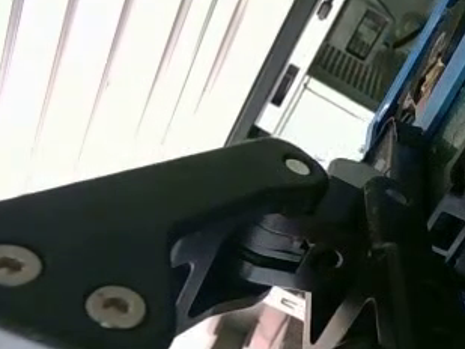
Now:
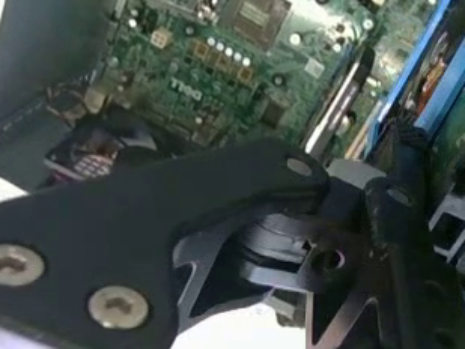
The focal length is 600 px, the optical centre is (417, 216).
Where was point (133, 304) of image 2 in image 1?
on the gripper
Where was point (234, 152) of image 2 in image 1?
on the gripper
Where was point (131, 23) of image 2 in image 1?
hidden
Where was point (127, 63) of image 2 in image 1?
hidden
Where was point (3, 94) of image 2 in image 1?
hidden
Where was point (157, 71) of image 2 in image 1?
hidden
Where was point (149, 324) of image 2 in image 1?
on the gripper
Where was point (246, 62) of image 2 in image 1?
out of view
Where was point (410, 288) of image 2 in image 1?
on the gripper
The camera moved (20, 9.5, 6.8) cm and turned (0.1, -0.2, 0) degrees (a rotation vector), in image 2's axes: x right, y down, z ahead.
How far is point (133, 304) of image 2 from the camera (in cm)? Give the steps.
In image 1: it moves with the camera, so can't triangulate
Depth by eye ~ 6.8 cm
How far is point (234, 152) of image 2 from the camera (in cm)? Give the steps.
In image 1: it moves with the camera, so can't triangulate
Depth by eye ~ 10.3 cm
